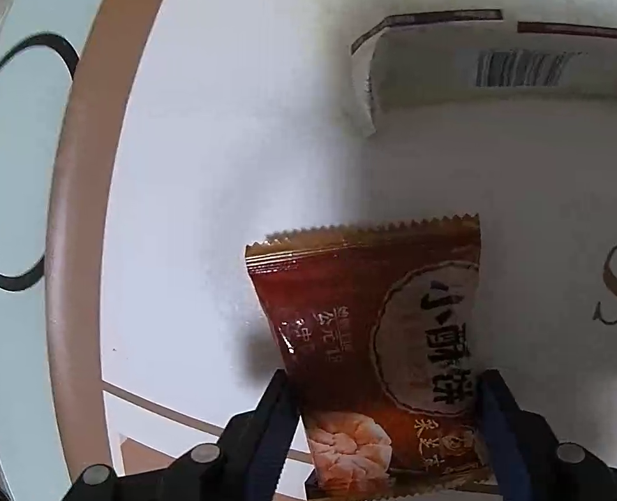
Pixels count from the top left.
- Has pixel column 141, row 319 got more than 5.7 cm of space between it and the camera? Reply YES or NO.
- YES
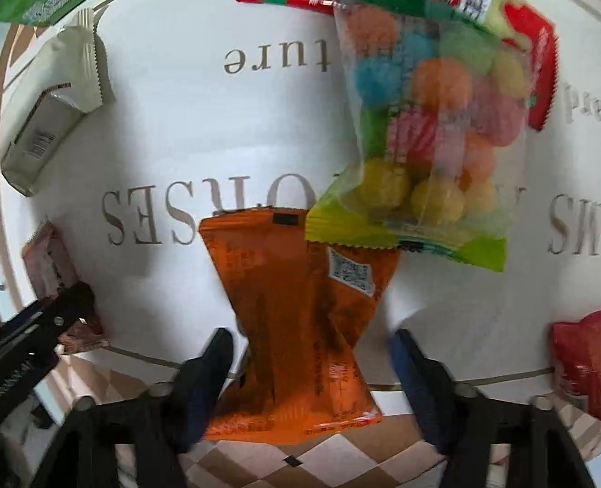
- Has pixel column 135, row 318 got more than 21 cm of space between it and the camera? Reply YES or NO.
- NO
